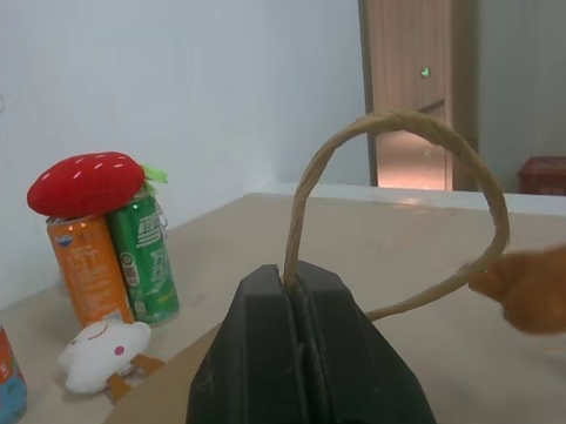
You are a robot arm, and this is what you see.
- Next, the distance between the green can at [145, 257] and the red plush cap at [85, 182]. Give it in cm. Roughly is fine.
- Roughly 10 cm.
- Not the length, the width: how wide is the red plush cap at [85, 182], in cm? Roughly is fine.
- Roughly 6 cm.
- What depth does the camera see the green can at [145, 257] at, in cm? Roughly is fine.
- Roughly 50 cm.
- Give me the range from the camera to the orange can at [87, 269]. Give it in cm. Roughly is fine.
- Roughly 47 cm.
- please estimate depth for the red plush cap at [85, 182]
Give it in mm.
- Roughly 443 mm.
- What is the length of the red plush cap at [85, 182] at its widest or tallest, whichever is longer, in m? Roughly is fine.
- Roughly 0.11 m.
